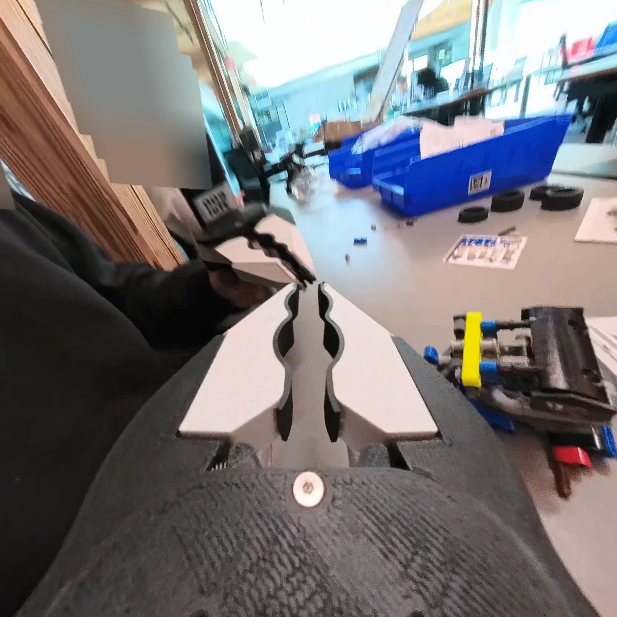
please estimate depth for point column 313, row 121 4.585 m.
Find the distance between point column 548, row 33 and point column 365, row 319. 5.974 m.
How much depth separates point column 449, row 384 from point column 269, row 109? 4.628 m.
